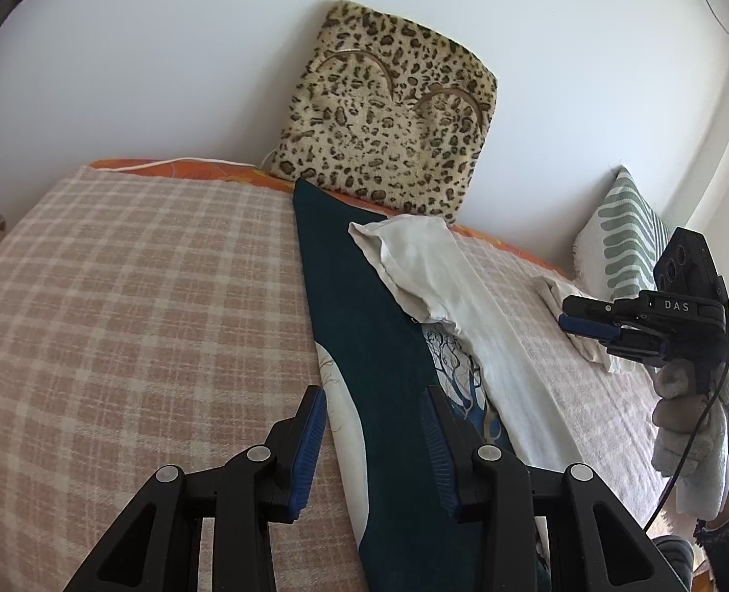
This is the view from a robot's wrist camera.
leopard-print cushion position in the image - <385, 121>
dist the point at <499, 370> to the green-patterned pillow @ <620, 239> - 78.3 centimeters
the point at <346, 459> camera distance - 17.9 centimeters
